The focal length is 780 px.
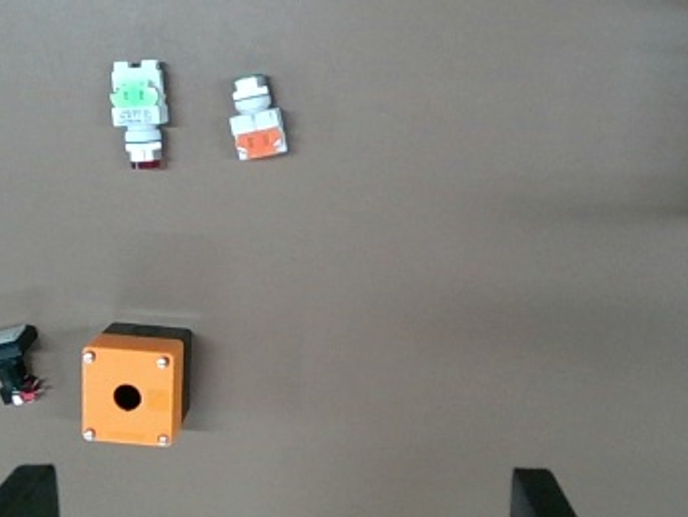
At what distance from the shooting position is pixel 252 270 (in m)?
0.637

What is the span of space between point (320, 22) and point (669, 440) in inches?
17.68

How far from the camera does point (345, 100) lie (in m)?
0.604

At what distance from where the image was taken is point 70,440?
26.63 inches

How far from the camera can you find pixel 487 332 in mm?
642

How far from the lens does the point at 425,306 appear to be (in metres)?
0.639

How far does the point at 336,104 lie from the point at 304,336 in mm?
192

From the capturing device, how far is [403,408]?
25.97 inches

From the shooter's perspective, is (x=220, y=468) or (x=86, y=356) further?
(x=220, y=468)

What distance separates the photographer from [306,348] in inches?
25.61

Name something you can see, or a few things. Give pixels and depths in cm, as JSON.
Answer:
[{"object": "red button", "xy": [140, 108], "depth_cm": 58.7}]

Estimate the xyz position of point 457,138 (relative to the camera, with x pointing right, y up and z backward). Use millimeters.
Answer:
(90, 95, -608)

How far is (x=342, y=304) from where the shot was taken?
64.1 centimetres

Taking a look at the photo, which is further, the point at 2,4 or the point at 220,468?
the point at 220,468

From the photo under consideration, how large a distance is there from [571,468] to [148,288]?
0.388 metres

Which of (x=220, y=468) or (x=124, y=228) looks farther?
(x=220, y=468)

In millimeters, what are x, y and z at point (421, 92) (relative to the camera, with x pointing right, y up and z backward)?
(61, 130, -601)

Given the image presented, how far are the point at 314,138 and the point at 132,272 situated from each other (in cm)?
18.8
